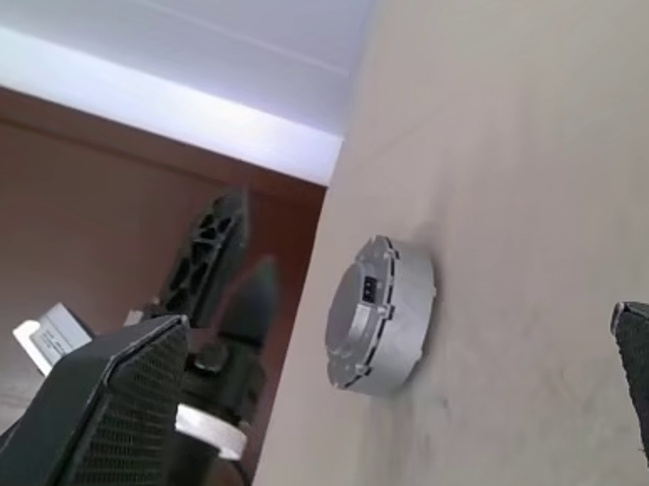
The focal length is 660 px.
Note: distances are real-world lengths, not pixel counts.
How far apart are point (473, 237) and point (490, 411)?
90 millimetres

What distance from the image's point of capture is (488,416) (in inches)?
9.65

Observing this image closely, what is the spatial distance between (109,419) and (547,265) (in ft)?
0.63

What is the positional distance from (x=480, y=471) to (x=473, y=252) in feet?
0.34

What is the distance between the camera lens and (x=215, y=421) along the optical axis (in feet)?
0.95

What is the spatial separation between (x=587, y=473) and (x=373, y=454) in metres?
0.19

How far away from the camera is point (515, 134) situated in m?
0.29

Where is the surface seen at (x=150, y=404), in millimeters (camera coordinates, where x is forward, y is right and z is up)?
(84, -22, -21)

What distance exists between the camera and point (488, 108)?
328 mm

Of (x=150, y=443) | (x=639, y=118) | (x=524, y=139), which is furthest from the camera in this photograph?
(x=524, y=139)

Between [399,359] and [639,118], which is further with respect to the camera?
[399,359]

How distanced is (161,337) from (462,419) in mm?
202

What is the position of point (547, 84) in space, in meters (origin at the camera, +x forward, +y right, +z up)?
(0.273, 0.092, 0.065)

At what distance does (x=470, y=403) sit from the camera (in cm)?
26.3

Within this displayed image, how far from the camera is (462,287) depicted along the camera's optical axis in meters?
0.30

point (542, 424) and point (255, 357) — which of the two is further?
point (255, 357)

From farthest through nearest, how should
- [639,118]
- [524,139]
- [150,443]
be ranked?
[524,139], [639,118], [150,443]

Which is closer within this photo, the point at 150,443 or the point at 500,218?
the point at 150,443

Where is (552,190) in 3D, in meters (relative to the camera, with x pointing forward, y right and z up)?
(0.245, 0.085, 0.020)

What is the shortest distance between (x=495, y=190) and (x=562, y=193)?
0.06 meters

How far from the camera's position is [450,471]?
26.3cm

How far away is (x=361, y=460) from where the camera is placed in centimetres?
37.5

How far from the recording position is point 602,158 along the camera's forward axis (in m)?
0.22
